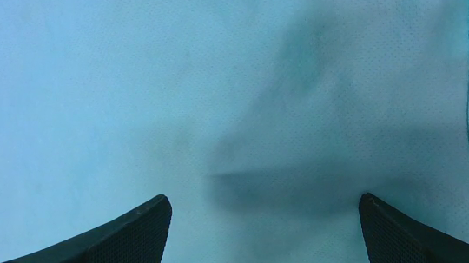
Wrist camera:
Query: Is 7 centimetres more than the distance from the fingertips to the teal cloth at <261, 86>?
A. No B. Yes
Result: B. Yes
